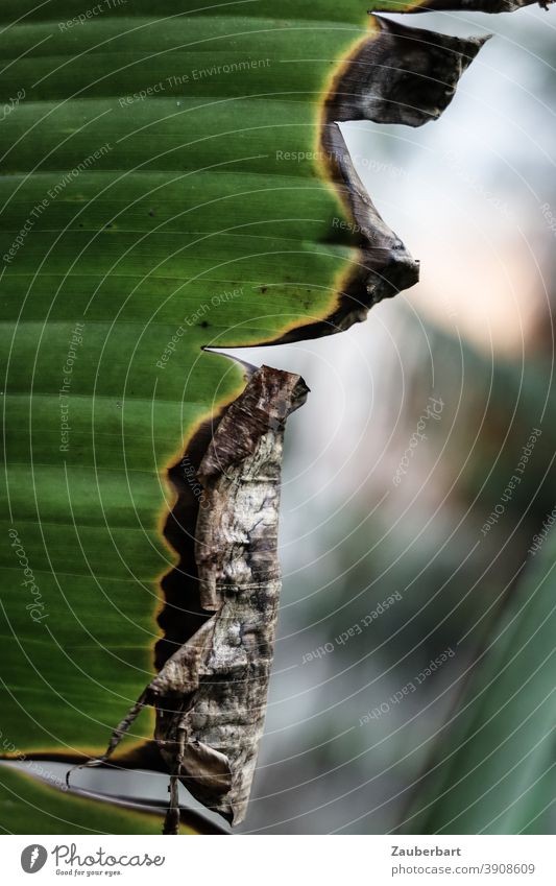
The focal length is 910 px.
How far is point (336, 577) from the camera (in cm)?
26.3
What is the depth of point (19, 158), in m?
0.25
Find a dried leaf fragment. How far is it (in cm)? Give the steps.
Position in the image: (238, 604)
Opposite edges: (175, 833), (266, 366)
Size in pixels = √((266 - 175)² + (833 - 366)²) = 476 px
Physical size ≈ 12.5 cm
Depth = focal length × physical size / size in pixels = 910 × 12.5 / 476 = 23.9 cm
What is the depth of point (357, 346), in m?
0.25
